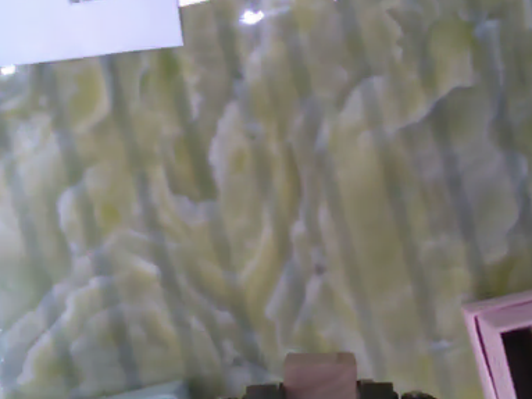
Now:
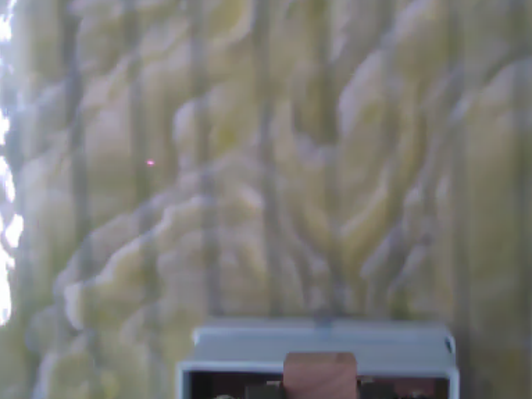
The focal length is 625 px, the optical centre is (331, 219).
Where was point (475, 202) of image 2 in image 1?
[356, 221]
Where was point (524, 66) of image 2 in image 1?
[369, 86]
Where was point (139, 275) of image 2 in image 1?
[57, 367]
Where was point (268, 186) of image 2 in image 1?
[159, 252]
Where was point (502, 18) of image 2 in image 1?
[338, 48]
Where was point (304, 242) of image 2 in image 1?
[205, 296]
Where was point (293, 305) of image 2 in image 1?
[209, 361]
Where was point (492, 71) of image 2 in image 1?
[341, 98]
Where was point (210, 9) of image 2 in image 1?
[67, 100]
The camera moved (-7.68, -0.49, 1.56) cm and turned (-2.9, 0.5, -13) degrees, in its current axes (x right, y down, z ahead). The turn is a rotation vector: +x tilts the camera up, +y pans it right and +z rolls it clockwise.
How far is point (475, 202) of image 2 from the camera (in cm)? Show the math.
In image 1: (356, 221)
Lens distortion: small
Corrected for the turn = (356, 221) rotated by (2.9, -0.5, 13) degrees = (353, 195)
Shift in x = 353 - 475 = -122 px
Pixels from centre = 353 - 331 = 22 px
Depth = (focal length × move right - pixels from centre × move ahead) / shift = (625 × (-7.68) - 22 × 1.56) / (-122) = (-4800 - 34.32) / (-122) = -4834.32 / (-122) = 39.6 cm
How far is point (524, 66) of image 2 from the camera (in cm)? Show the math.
In image 1: (369, 86)
Lens distortion: small
Corrected for the turn = (369, 86) rotated by (2.9, -0.5, 13) degrees = (397, 64)
Shift in x = 397 - 524 = -127 px
Pixels from centre = 397 - 331 = 66 px
Depth = (focal length × move right - pixels from centre × move ahead) / shift = (625 × (-7.68) - 66 × 1.56) / (-127) = (-4800 - 102.96) / (-127) = -4902.96 / (-127) = 38.6 cm
